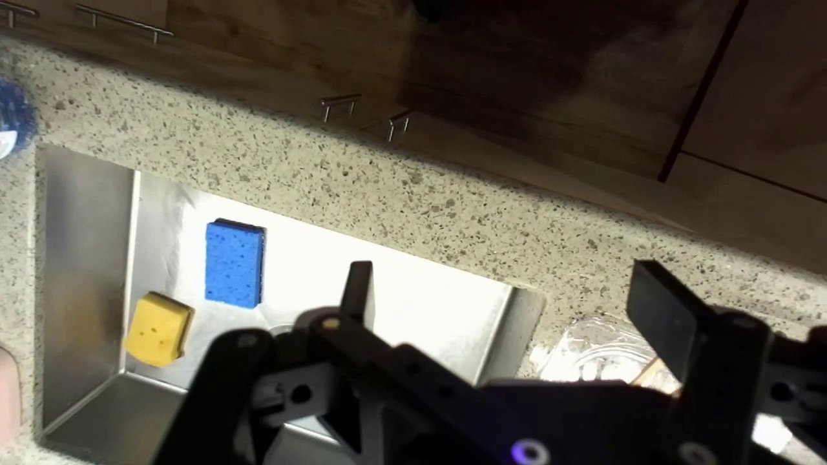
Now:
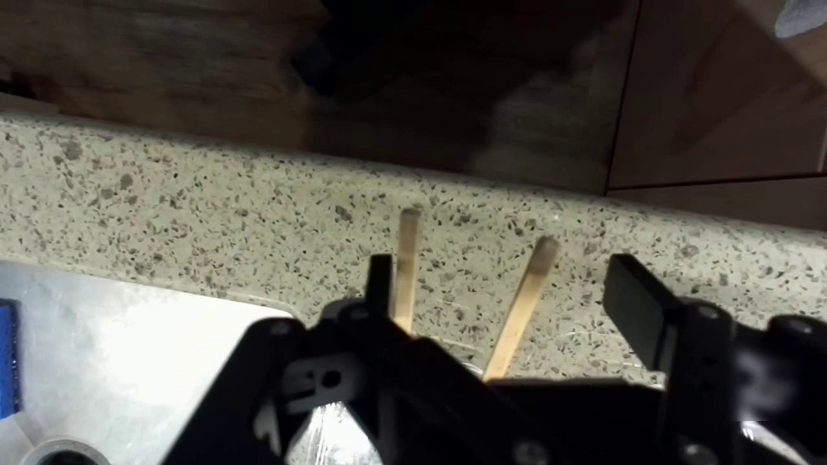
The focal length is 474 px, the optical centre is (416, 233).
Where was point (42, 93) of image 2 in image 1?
out of view
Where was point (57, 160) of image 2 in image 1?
[404, 182]
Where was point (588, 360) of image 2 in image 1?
hidden
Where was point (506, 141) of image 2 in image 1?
[595, 89]
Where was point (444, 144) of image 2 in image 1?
[535, 85]
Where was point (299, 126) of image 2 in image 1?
[401, 48]
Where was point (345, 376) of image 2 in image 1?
on the gripper
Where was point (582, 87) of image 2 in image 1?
[677, 46]
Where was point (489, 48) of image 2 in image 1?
out of view
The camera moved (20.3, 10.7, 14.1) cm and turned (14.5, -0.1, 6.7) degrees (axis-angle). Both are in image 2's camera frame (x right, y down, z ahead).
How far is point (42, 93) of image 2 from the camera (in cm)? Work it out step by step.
Match in image 1: out of view, so can't triangulate
Estimated depth ≈ 117.9 cm
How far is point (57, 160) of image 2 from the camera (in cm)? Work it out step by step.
Match in image 1: (404, 182)
Lens distortion: small
With the camera's turn undone = (404, 182) rotated by (-14.5, 0.1, -6.7) degrees = (406, 304)
Parallax in x = 406 - 57 = 349 px
Pixels from centre = 406 - 416 = -10 px
Depth = (focal length · move right - pixels from centre · move ahead) / parallax = (474 · 20.3 - (-10) · 14.1) / 349 = (9622.2 - (-141)) / 349 = 9763.2 / 349 = 28.0 cm
